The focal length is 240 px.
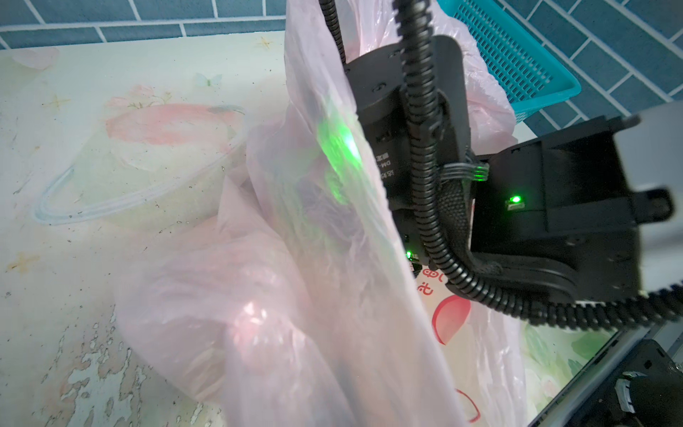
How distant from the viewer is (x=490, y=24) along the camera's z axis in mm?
478

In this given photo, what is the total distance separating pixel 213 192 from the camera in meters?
0.310

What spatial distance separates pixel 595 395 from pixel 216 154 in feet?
1.865

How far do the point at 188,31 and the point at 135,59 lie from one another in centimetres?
12.3

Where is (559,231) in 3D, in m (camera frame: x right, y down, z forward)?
(0.085, 0.000, 0.090)

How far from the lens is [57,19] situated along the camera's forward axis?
0.359 meters

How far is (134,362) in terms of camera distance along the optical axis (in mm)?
227

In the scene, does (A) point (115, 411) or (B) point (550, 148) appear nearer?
(B) point (550, 148)

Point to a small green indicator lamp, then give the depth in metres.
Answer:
(515,200), 0.108 metres

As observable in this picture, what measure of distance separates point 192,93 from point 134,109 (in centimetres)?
8.0

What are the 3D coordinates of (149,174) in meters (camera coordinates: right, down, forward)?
(-0.233, -0.067, 0.303)

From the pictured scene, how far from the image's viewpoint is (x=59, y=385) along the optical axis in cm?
21.0

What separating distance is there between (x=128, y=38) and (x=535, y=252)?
0.625 metres

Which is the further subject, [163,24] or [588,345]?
[163,24]

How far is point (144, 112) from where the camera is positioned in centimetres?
33.9

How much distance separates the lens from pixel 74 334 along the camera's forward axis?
0.743 feet

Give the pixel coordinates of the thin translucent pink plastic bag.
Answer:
(295,295)

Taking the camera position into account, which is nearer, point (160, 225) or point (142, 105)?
point (160, 225)

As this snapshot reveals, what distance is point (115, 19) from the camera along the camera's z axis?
38.9 cm
